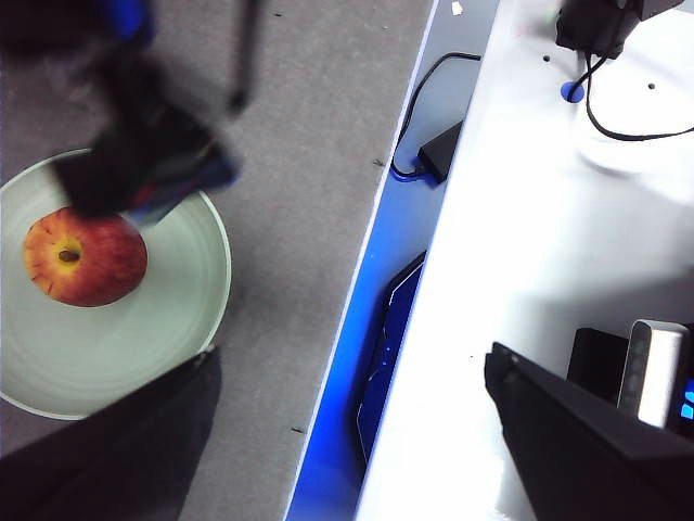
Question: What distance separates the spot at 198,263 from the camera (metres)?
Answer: 0.381 m.

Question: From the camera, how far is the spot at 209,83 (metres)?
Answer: 0.413 m.

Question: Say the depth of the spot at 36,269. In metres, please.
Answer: 0.328 m.

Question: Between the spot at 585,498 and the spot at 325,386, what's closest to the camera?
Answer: The spot at 585,498.

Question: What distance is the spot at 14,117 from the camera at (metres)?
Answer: 0.402 m.

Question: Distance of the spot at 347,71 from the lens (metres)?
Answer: 0.420 m.

